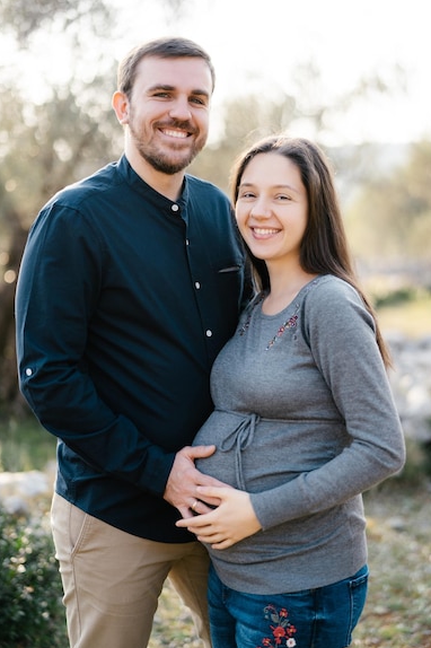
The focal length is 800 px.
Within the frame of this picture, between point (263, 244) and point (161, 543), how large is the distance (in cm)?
104

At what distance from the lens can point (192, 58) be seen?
2.65 meters

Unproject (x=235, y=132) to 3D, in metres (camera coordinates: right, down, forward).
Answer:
(0.27, -2.66, 11.15)

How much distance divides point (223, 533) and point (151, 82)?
1.45 metres

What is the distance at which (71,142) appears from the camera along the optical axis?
31.5 ft

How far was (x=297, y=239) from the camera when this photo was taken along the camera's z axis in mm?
2423

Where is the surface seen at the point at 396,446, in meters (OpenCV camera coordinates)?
(0.48, 0.33, 2.13)

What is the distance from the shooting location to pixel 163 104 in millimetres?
2624

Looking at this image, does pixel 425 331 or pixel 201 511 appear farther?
pixel 425 331

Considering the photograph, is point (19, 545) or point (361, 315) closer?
point (361, 315)

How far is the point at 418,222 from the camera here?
36336mm

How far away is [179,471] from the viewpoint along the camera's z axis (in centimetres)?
241

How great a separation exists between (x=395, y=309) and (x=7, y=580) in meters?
24.1

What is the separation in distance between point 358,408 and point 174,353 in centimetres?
70

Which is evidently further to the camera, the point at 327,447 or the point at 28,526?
the point at 28,526

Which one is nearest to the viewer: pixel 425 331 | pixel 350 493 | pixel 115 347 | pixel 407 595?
pixel 350 493

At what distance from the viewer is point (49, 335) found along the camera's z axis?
2383mm

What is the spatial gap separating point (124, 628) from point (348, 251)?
1.41 metres

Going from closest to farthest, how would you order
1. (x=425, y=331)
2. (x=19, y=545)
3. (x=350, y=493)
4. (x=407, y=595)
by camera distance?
1. (x=350, y=493)
2. (x=19, y=545)
3. (x=407, y=595)
4. (x=425, y=331)

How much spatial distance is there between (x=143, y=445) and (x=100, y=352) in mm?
332

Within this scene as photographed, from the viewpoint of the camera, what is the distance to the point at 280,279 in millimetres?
2477

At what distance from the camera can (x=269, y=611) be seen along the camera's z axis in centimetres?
221

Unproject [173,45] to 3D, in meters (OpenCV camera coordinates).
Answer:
(-0.14, -0.91, 2.61)
